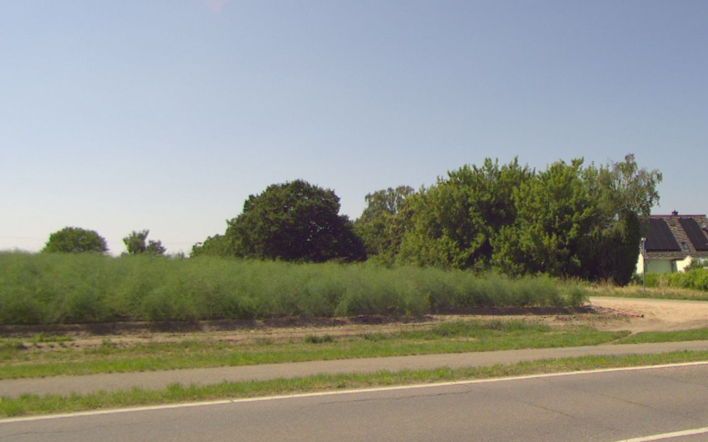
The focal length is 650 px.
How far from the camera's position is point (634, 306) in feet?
92.1

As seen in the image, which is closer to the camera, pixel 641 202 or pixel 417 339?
pixel 417 339

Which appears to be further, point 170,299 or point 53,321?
point 170,299

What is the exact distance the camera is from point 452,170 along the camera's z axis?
67.7m

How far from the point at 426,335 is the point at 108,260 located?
12981mm

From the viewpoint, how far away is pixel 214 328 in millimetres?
17726

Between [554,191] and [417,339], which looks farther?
[554,191]

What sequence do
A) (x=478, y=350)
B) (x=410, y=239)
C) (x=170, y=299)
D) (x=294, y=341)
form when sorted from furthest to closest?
(x=410, y=239) → (x=170, y=299) → (x=294, y=341) → (x=478, y=350)

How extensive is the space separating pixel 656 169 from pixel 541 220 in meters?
11.2

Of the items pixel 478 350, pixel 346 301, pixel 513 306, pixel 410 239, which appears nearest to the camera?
pixel 478 350

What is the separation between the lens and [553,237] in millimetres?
57982

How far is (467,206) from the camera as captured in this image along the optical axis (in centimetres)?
6328

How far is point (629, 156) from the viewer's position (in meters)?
58.3

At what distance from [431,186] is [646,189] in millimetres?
20924

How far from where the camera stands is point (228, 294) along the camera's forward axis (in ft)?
60.9

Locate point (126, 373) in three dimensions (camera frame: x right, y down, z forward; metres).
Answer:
(-3.89, 2.53, 11.36)

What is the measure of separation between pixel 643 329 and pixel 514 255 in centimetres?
4138

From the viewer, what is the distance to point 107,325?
666 inches

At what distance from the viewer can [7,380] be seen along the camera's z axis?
10.7 metres

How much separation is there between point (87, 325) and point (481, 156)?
54.0m

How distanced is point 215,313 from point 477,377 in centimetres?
1142

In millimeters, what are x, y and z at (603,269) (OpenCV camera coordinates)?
(22986, 4222, 57860)

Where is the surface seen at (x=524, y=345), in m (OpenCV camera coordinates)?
(4.13, 2.89, 15.25)
